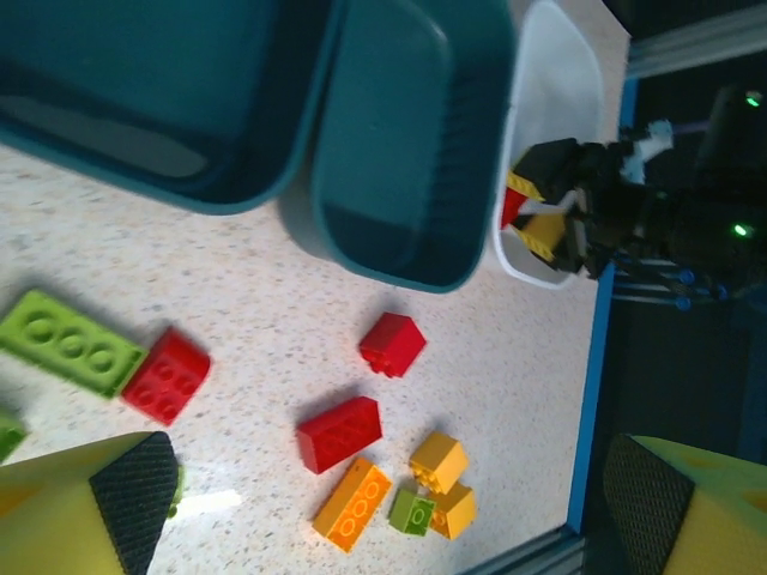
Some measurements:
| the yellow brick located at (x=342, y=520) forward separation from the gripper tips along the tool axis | 165 millimetres |
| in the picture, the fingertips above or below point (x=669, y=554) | above |
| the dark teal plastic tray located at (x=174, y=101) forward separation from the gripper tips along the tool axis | 217 millimetres |
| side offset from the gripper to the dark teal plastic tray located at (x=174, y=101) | 126 millimetres to the left |
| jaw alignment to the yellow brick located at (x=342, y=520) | 36 millimetres to the left; 245 millimetres down |
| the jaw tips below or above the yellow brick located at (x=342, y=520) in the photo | above |
